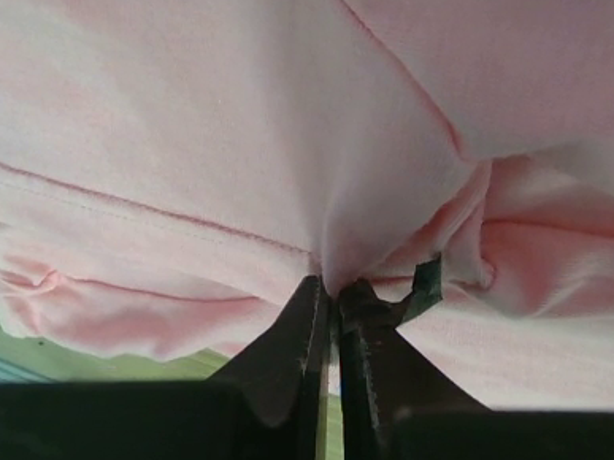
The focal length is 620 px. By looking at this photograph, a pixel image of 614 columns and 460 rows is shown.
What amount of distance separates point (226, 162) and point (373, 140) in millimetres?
43

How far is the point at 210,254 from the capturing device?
167 millimetres

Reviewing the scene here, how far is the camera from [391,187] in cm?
11.4

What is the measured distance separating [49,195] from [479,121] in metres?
0.138

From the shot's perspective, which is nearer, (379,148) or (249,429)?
(249,429)

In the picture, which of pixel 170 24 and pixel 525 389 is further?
pixel 525 389

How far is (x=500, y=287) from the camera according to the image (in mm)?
113

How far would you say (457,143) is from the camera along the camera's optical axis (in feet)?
0.332

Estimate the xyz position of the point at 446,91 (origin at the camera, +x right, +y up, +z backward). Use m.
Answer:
(0.022, 0.022, -0.095)

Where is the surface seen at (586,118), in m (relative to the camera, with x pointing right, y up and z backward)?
(0.041, 0.017, -0.089)

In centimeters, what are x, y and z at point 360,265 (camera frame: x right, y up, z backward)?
(1.2, -0.8, -13.4)

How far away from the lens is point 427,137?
0.336ft

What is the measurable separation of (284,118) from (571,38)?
55 millimetres

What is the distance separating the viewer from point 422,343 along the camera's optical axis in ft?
0.522

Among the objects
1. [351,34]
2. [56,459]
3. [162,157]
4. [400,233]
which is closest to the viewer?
[56,459]

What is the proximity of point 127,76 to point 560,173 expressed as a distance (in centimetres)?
8.9

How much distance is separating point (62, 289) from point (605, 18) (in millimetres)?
215

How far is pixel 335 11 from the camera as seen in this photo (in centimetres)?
9.7

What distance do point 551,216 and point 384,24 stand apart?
4.5 centimetres

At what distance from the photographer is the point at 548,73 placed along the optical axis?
3.46 inches

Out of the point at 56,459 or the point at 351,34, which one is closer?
the point at 56,459

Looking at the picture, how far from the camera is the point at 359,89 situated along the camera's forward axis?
0.104 meters

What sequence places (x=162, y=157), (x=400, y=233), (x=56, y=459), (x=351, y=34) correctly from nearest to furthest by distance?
1. (x=56, y=459)
2. (x=351, y=34)
3. (x=400, y=233)
4. (x=162, y=157)
